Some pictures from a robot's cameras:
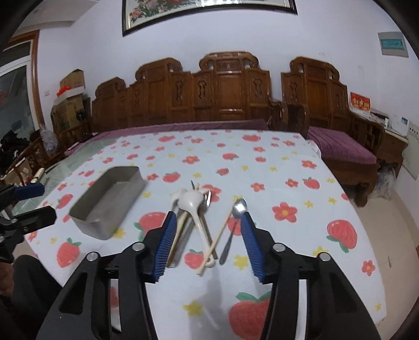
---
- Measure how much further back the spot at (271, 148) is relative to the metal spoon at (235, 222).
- From the camera, the spot at (271, 148) is more distant than the metal spoon at (235, 222) by 0.26 m.
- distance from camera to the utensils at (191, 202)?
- In camera coordinates, the utensils at (191, 202) have a depth of 0.31 m.
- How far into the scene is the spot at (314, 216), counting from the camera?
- The spot at (314, 216) is at a depth of 0.27 m.
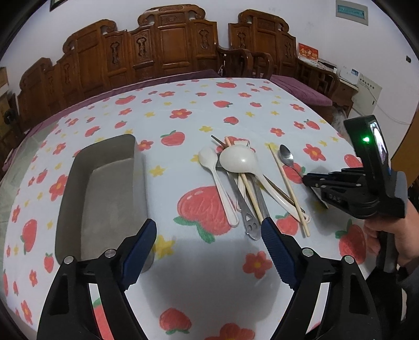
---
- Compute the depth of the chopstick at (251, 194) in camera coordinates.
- The chopstick at (251, 194) has a depth from the camera of 0.22 m.
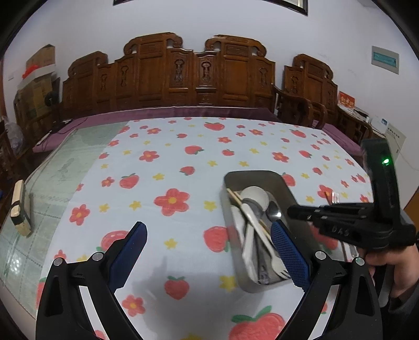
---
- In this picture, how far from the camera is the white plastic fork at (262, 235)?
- Measured from the camera, the white plastic fork at (262, 235) is 0.23 m away.
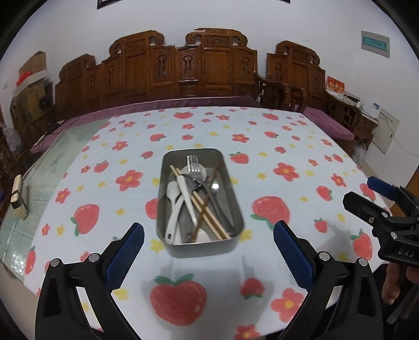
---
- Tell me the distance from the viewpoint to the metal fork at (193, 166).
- The metal fork at (193, 166) is at a depth of 0.34 m.
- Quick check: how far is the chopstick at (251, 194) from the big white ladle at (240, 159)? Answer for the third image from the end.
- distance from the chopstick at (251, 194) to the big white ladle at (240, 159) is roughly 0.05 m
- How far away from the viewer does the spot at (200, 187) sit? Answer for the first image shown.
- The picture puts the spot at (200, 187) at a depth of 0.39 m.
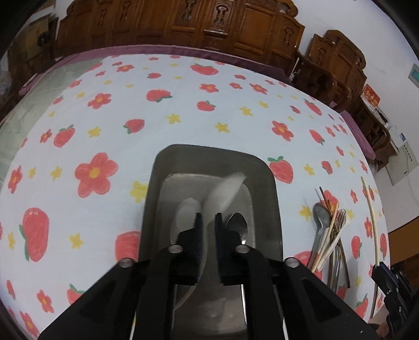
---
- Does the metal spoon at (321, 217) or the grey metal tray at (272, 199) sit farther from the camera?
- Depth comparison of the metal spoon at (321, 217) and the grey metal tray at (272, 199): the farther is the metal spoon.
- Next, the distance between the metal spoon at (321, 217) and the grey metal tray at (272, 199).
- Straight-line distance, the metal spoon at (321, 217) to the grey metal tray at (272, 199): 0.13 m.
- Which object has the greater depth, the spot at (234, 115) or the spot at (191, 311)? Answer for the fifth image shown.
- As for the spot at (234, 115) and the spot at (191, 311), the farther away is the spot at (234, 115).
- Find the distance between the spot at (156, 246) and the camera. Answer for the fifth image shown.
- Seen from the camera, the spot at (156, 246) lies at a depth of 0.15 m.
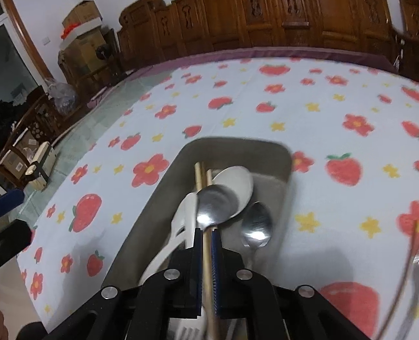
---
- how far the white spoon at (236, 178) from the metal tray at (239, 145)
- The direct distance between the white spoon at (236, 178) and the metal tray at (239, 145) works out to 0.04 m.
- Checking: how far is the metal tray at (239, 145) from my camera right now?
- The picture puts the metal tray at (239, 145) at a depth of 0.21 m.
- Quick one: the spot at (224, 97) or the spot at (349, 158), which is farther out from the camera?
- Looking at the spot at (349, 158) and the spot at (224, 97), the one further back is the spot at (224, 97).
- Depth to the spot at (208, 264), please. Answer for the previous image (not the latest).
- Measured from the camera, the spot at (208, 264) is 0.15 m away.
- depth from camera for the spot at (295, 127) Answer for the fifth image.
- From the lens, the spot at (295, 127) is about 0.32 m away.
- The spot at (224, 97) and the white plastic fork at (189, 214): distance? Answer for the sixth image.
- The straight-line distance between the spot at (224, 97) and the white plastic fork at (189, 214) is 0.29 m.
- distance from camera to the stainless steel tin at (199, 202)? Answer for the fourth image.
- The distance between the camera and the stainless steel tin at (199, 202) comes out to 0.29 m.
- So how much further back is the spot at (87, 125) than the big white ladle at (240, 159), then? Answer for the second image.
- The depth of the spot at (87, 125) exceeds that of the big white ladle at (240, 159) by 0.15 m.
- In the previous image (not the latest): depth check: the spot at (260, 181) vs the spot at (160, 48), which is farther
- Out of the spot at (260, 181) and the spot at (160, 48), the one further from the camera is the spot at (160, 48).
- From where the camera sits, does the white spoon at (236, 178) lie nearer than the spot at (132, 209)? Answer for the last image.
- yes
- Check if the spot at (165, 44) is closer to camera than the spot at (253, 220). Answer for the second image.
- no
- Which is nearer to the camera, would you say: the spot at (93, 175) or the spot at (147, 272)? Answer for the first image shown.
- Of the spot at (93, 175) and the spot at (147, 272), nearest the camera position is the spot at (147, 272).
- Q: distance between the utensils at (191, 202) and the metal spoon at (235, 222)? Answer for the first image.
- Taking depth into account, the utensils at (191, 202) and the metal spoon at (235, 222) are 0.09 m apart.
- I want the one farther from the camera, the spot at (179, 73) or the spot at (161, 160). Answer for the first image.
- From the camera's viewpoint, the farther of the spot at (179, 73) and the spot at (161, 160) is the spot at (179, 73).
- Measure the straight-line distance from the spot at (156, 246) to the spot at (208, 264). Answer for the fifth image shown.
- A straight line from the spot at (156, 246) to the spot at (208, 264) would be 0.06 m long.
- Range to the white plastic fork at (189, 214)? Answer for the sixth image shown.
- The estimated depth of the white plastic fork at (189, 214) from the camera is 0.19 m.
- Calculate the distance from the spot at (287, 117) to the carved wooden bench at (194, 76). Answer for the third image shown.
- The 3D distance between the spot at (287, 117) and the carved wooden bench at (194, 76) comes to 0.79 m.
